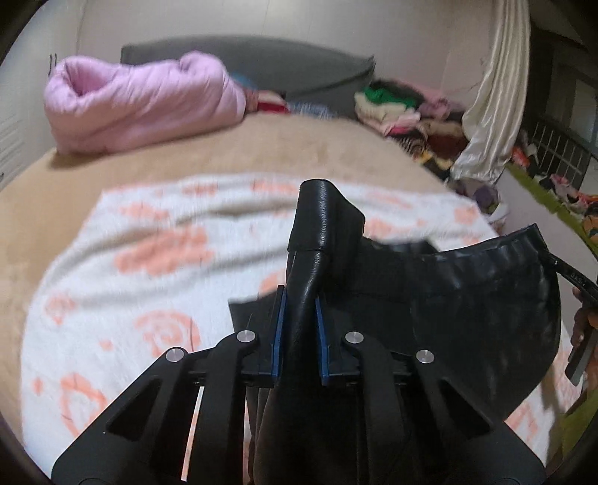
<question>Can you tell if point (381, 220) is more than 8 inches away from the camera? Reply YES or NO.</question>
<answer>YES</answer>
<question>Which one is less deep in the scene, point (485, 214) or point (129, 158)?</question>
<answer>point (129, 158)</answer>
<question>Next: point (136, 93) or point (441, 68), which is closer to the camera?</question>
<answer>point (136, 93)</answer>
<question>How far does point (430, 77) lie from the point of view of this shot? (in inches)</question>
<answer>66.3 inches</answer>
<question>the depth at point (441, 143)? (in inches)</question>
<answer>55.5 inches</answer>
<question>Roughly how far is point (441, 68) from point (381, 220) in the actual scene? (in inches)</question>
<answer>100.4 inches</answer>
